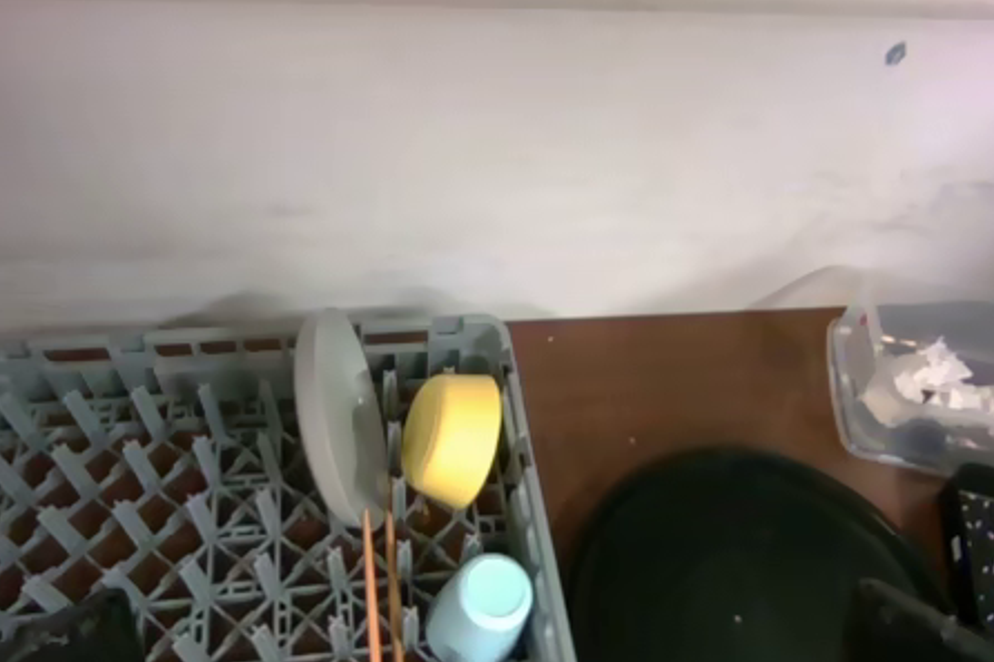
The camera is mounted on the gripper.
how much to nudge the hand left or right for the blue cup near (486, 596)
In cm, please. Answer in JSON. Use signs: + is left. Answer: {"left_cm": 0.7}
How far forward is the blue cup near (486, 596), measured from the fingertips along where the gripper points? In cm, please. Answer in JSON. Answer: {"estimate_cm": 32.5}
